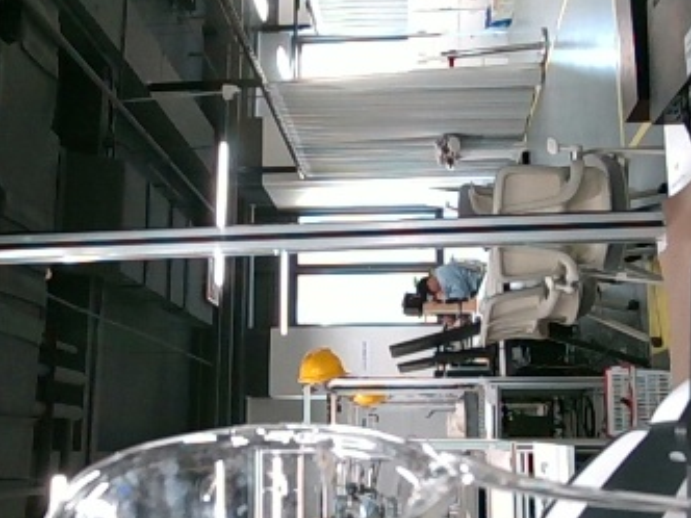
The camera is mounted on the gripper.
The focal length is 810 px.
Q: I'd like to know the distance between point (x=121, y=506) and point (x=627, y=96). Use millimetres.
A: 1236
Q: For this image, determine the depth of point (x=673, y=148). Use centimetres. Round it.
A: 118
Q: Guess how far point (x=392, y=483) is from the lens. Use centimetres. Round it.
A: 13
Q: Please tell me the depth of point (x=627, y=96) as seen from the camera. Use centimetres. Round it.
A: 123
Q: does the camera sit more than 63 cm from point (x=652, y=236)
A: yep
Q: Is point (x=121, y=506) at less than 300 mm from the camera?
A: yep
